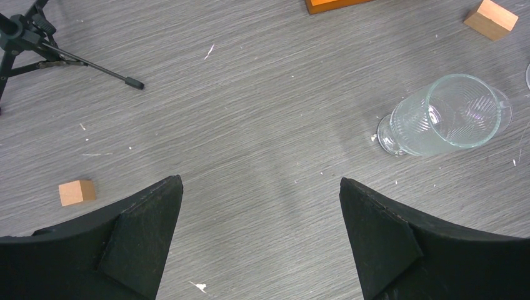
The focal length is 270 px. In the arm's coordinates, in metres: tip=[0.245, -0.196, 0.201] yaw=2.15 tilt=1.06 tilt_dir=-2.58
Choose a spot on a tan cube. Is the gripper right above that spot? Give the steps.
Tan cube: at (76, 190)
Spot straight below the gripper: (256, 194)
Offset right in the picture ≈ -0.203 m
Offset up in the picture ≈ 0.002 m
Picture right, in the arm's axes = (cos(yaw), sin(yaw)) = (cos(2.15), sin(2.15)) = (-0.547, 0.837)
Picture up, in the arm's axes = (-sin(yaw), cos(yaw)) = (-0.837, -0.547)
Move = offset right × picture right + offset up × picture up = -0.203 × (-0.547, 0.837) + 0.002 × (-0.837, -0.547) = (0.109, -0.171) m
New position = tip + move = (0.245, -0.196) + (0.109, -0.171) = (0.354, -0.367) m
Distance to move = √(0.109² + (-0.171)²) = 0.203 m
Lined up (within 0.02 m)? 0.203 ≥ 0.02, so no
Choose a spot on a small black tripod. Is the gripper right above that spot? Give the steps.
Small black tripod: at (26, 30)
Spot straight below the gripper: (256, 194)
Offset right in the picture ≈ -0.242 m
Offset up in the picture ≈ 0.164 m
Picture right, in the arm's axes = (cos(yaw), sin(yaw)) = (cos(2.15), sin(2.15)) = (-0.547, 0.837)
Picture up, in the arm's axes = (-sin(yaw), cos(yaw)) = (-0.837, -0.547)
Move = offset right × picture right + offset up × picture up = -0.242 × (-0.547, 0.837) + 0.164 × (-0.837, -0.547) = (-0.005, -0.292) m
New position = tip + move = (0.245, -0.196) + (-0.005, -0.292) = (0.240, -0.488) m
Distance to move = √((-0.005)² + (-0.292)²) = 0.292 m
Lined up (within 0.02 m)? 0.292 ≥ 0.02, so no
